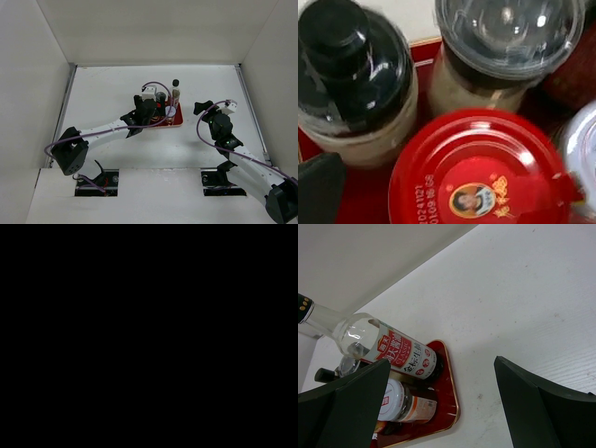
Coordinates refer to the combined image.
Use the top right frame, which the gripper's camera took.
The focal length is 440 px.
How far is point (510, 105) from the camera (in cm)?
24.6
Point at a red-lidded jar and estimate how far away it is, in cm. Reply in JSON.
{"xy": [481, 201], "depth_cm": 15.5}
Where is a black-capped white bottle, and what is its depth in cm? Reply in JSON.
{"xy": [343, 80], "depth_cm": 17.4}
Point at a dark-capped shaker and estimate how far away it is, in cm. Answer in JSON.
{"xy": [508, 18], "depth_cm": 17.8}
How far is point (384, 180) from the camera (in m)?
0.283
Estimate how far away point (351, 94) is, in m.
0.178
